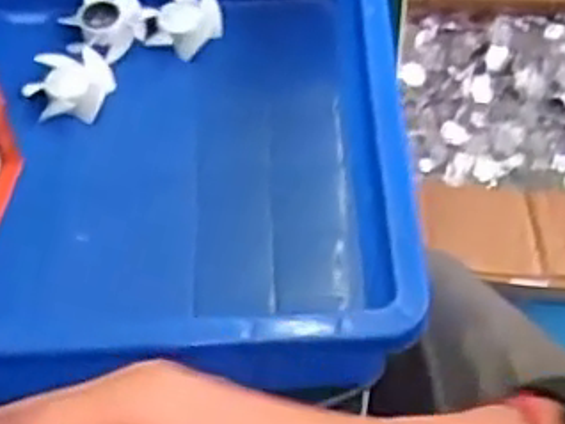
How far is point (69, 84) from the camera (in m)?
0.57
